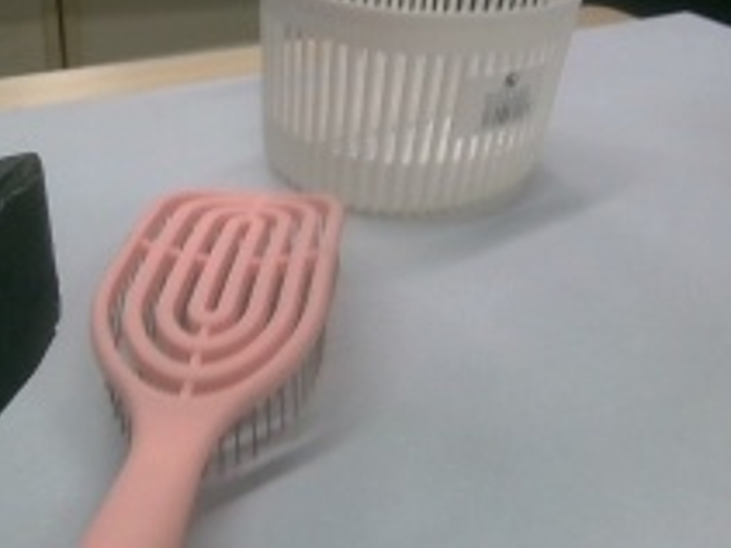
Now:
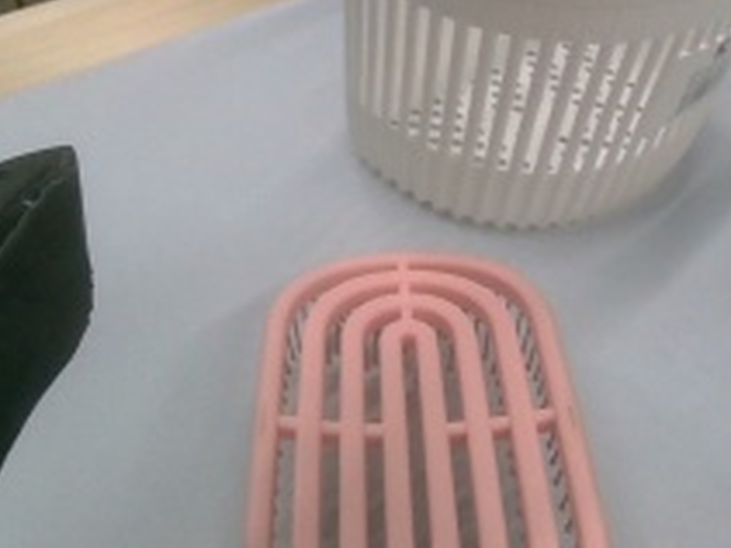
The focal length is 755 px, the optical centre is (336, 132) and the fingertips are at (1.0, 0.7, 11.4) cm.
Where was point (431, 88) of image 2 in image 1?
[315, 97]
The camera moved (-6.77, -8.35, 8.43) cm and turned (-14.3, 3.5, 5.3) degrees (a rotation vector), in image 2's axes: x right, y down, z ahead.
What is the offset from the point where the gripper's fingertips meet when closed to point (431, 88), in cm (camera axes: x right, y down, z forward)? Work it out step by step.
In image 1: (315, 97)
Lens distortion: small
Without the rotation = (315, 97) rotated by (14.3, -3.5, -5.3) degrees = (254, -94)
Shift in y = -94 - 88 = -182 px
Pixels from centre = -94 - 132 = -226 px
Depth = (focal length * move down - pixels from centre * move ahead) / shift = (755 * (-8.35) - (-226) * 8.43) / (-182) = (-6304.25 - (-1905.18)) / (-182) = -4399.07 / (-182) = 24.2 cm
Right of the camera = (x - centre x) * depth / focal length = (431 - 336) * 24.2 / 755 = 3.0 cm
Down from the camera = (y - centre y) * depth / focal length = (88 - 132) * 24.2 / 755 = -1.4 cm
Offset = (right, down, depth) - fingertips = (3.0, -1.4, 24.2) - (1.0, 0.7, 11.4) = (2.0, -2.1, 12.8) cm
Would the fingertips close on that exact spot? no
